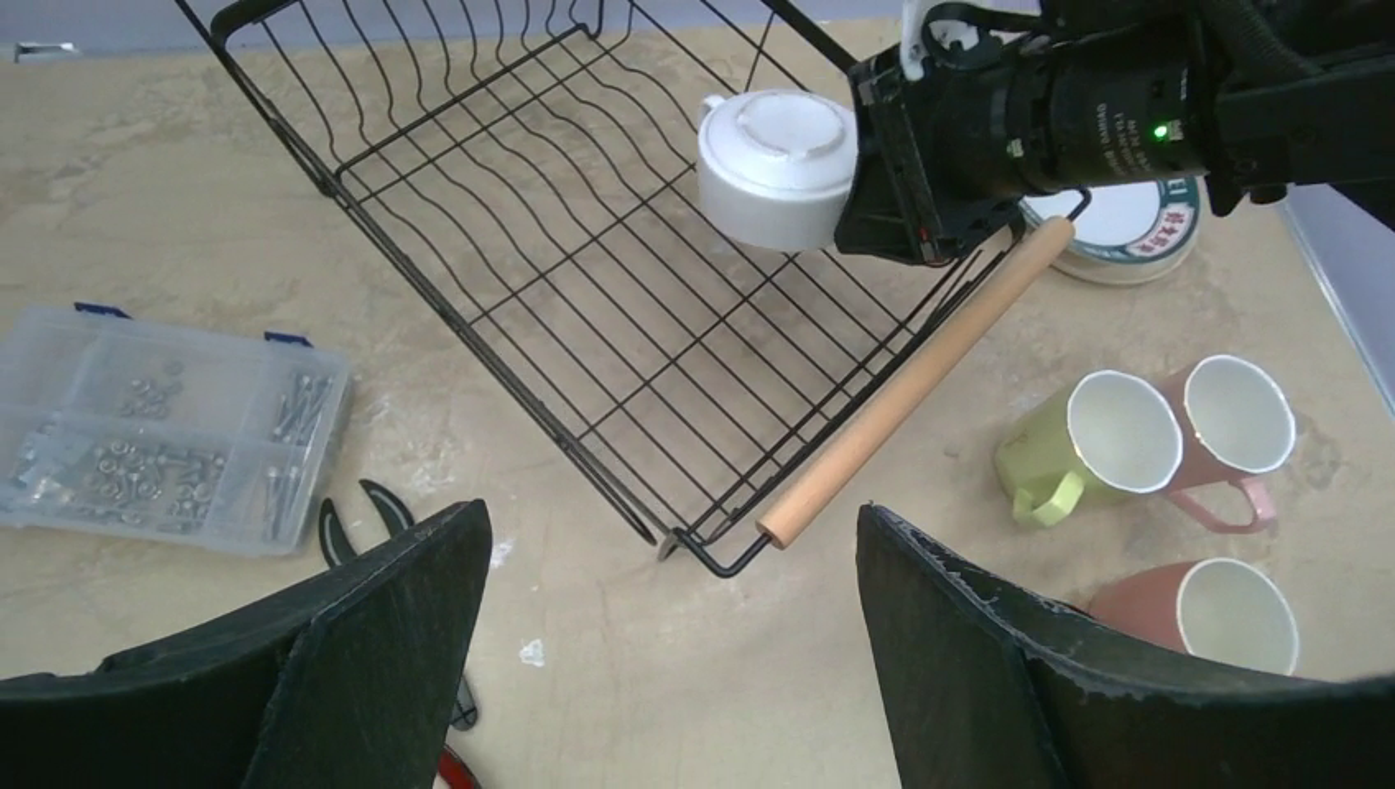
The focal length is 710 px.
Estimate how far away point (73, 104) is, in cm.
54.7
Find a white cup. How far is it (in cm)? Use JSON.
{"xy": [777, 135], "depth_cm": 40.2}
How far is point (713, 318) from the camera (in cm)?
56.4
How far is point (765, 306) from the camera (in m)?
0.57
